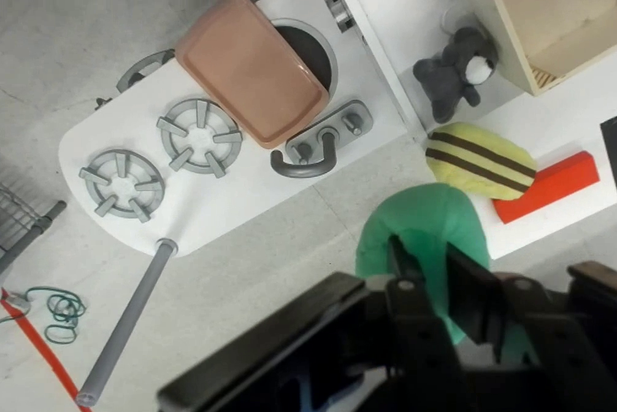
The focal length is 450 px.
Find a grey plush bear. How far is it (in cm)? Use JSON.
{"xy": [450, 72], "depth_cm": 34.0}
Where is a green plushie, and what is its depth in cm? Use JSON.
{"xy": [425, 213], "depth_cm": 17.1}
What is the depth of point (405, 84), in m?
0.37
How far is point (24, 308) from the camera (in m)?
1.53
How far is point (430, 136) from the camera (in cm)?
38.8
